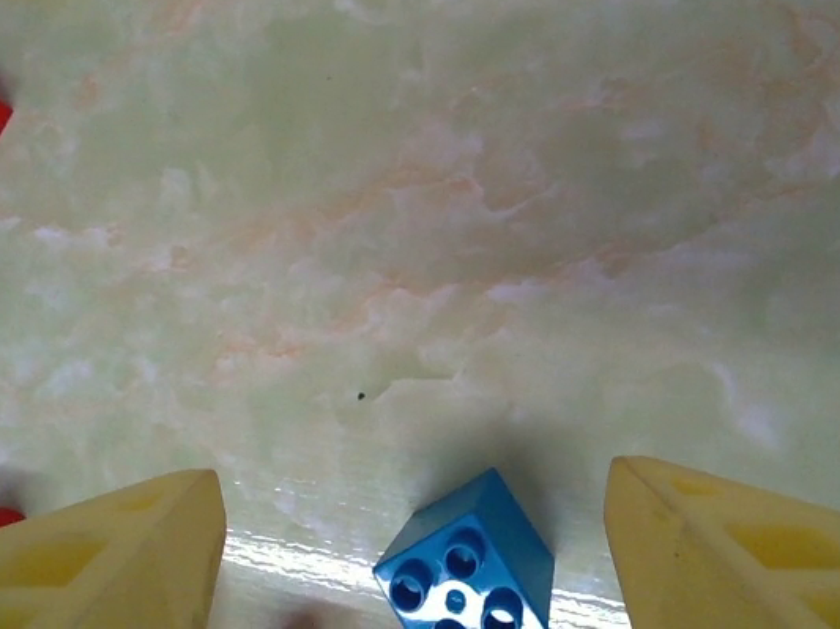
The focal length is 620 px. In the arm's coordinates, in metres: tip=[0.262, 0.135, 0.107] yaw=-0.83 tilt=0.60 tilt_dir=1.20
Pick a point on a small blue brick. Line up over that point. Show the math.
Small blue brick: pixel (464, 566)
Where the gripper would land: (506, 401)
Offset right in the picture ≈ -0.007 m
Offset up in the picture ≈ -0.034 m
Picture right, in the arm's axes = (cos(yaw), sin(yaw)) = (cos(-0.83), sin(-0.83)) = (0.675, -0.738)
Picture up, in the arm's axes = (-sin(yaw), cos(yaw)) = (0.738, 0.675)
Move = offset right × picture right + offset up × picture up = -0.007 × (0.675, -0.738) + (-0.034) × (0.738, 0.675) = (-0.030, -0.018) m
Goal = tip + move = (0.262, 0.135) + (-0.030, -0.018) = (0.232, 0.117) m
Length of the move = √((-0.030)² + (-0.018)²) = 0.035 m
Lined up already (within 0.02 m)? 0.035 ≥ 0.02, so no
